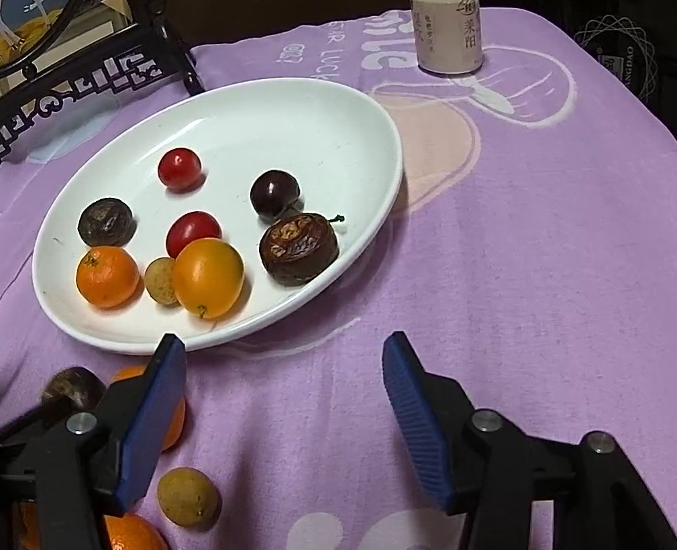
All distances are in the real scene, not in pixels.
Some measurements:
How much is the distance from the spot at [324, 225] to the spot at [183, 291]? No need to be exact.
About 8 cm
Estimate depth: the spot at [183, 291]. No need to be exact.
About 19 cm
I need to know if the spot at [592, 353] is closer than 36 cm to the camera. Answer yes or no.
Yes
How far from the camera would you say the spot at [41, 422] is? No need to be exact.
About 14 cm
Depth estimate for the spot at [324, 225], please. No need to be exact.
About 20 cm
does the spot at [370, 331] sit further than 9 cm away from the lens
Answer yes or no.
Yes
